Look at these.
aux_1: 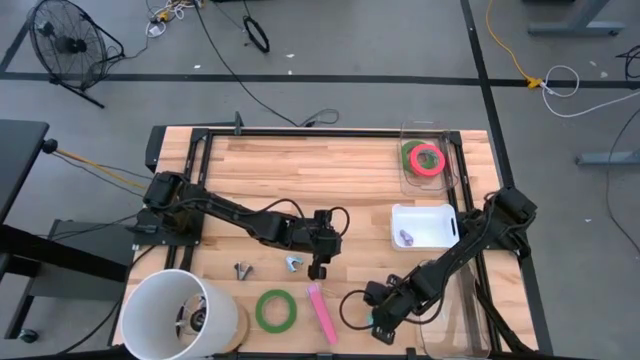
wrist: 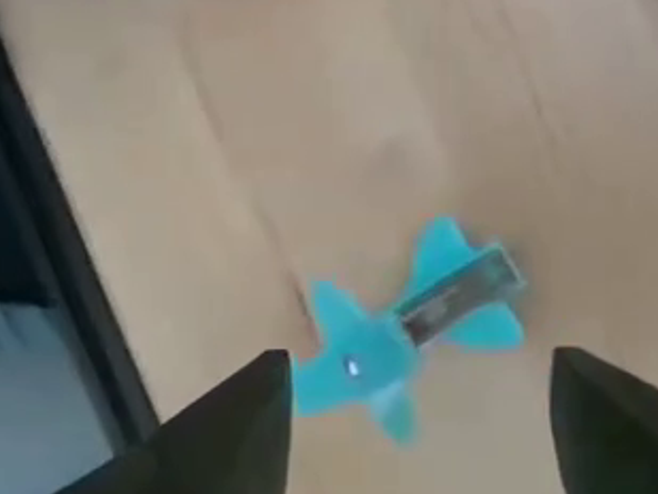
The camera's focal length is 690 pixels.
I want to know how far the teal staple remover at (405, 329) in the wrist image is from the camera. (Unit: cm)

about 16.0 centimeters

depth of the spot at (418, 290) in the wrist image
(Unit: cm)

about 15.9 centimeters

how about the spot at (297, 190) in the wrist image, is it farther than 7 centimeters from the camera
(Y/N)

Y

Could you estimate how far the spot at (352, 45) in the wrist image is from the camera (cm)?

about 15.7 centimeters

